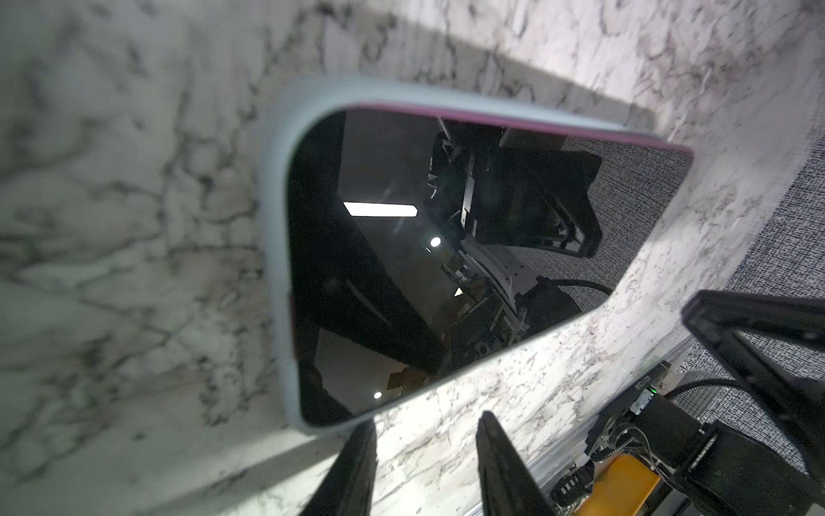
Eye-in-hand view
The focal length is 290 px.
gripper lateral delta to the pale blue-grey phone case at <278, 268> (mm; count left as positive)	27
